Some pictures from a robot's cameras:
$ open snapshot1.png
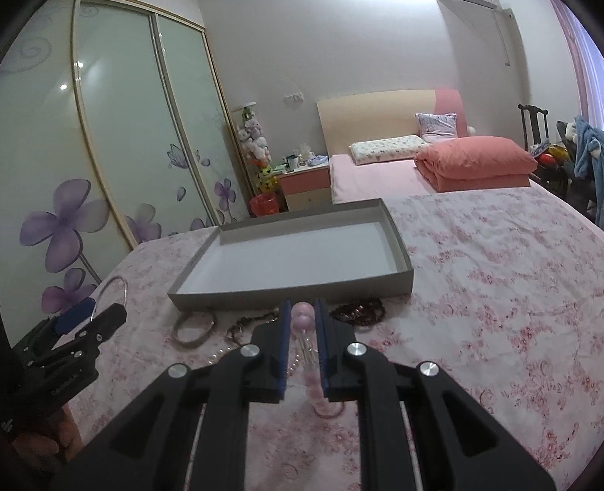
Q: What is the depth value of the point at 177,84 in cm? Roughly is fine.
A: 131 cm
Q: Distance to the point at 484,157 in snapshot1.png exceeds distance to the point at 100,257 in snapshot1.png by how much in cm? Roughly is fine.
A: 17 cm
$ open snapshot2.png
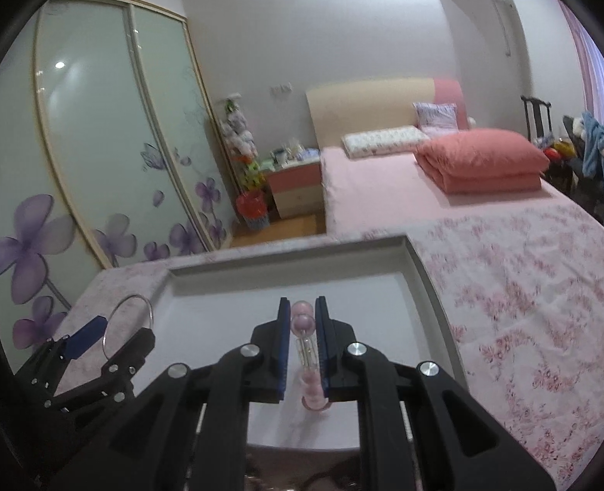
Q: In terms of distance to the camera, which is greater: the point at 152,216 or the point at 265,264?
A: the point at 152,216
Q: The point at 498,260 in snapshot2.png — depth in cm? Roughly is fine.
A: 22 cm
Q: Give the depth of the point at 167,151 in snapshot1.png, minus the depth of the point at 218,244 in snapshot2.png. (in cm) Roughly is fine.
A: -54 cm
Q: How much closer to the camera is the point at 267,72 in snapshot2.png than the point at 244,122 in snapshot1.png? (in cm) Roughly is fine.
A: 29 cm
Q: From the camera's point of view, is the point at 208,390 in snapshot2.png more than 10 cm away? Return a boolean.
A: false
